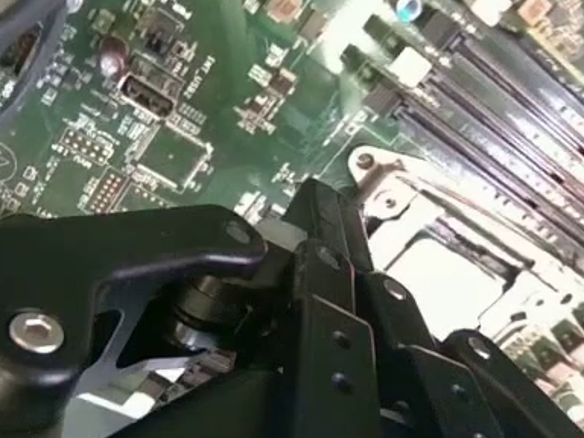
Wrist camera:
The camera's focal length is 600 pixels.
I'm checking: the surface at (x=301, y=304) further than 200 mm from the camera? (Y/N) N
I'm checking: the surface at (x=519, y=263) further than 100 mm from the camera? (Y/N) Y
I'm checking: the surface at (x=35, y=70) further than 400 mm from the camera? (Y/N) N
I'm checking: the surface at (x=161, y=245) further than 60 mm from the camera? (Y/N) Y
I'm checking: the surface at (x=385, y=64) further than 300 mm from the camera? (Y/N) N
